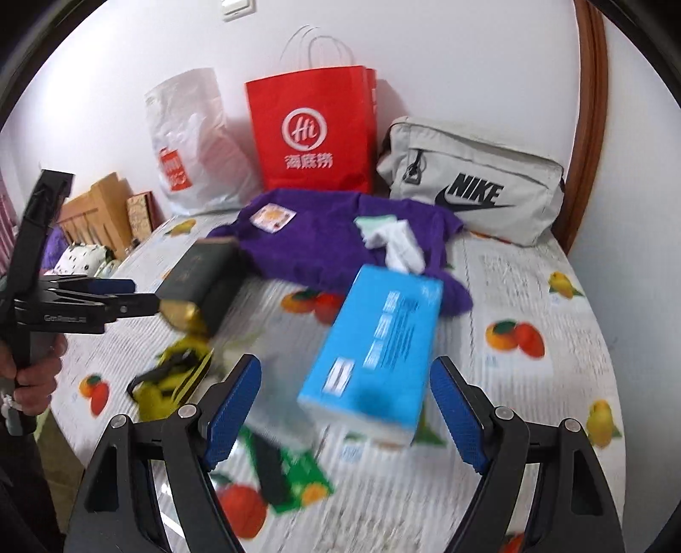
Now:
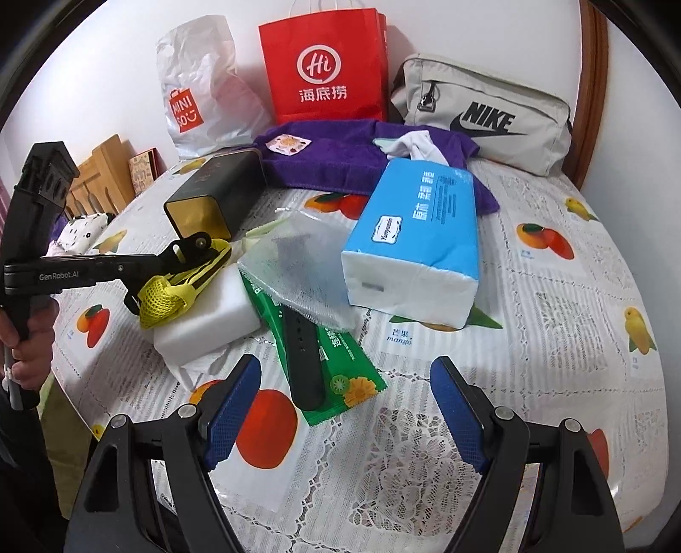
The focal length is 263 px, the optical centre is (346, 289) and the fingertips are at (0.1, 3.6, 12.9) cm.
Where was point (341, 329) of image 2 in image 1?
[299, 450]
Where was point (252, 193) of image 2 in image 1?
[233, 282]
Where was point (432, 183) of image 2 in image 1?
[393, 310]
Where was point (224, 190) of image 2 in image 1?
[204, 292]
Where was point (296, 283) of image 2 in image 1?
[263, 413]
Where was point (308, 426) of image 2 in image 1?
[274, 517]
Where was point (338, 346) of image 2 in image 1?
[296, 464]
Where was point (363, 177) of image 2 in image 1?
[336, 279]
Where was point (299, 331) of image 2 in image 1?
[266, 449]
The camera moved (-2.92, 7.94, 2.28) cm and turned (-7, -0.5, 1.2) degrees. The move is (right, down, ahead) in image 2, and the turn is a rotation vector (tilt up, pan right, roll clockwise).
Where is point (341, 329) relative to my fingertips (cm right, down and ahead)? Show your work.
Match in image 1: (299, 450)
Lens distortion: too large to triangulate
Depth ≈ 17.8 cm
Right of the camera = (x - centre x) * depth / focal length = (341 - 346) * 17.8 / 263 = -0.3 cm
Down from the camera = (y - centre y) * depth / focal length = (329 - 289) * 17.8 / 263 = 2.7 cm
Offset = (right, down, depth) - fingertips = (-0.3, 2.7, 17.8) - (0.1, 3.6, 12.9) = (-0.4, -0.9, 4.9) cm
Between the fingers? no
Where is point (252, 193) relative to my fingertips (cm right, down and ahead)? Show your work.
Match in image 1: (233, 282)
Lens distortion: too large to triangulate
Depth ≈ 29.2 cm
Right of the camera ≈ -11.5 cm
Down from the camera ≈ -11.8 cm
Offset = (right, down, depth) - fingertips = (-11.5, -11.8, 29.2) - (0.1, 3.6, 12.9) = (-11.6, -15.4, 16.3) cm
Between the fingers? no
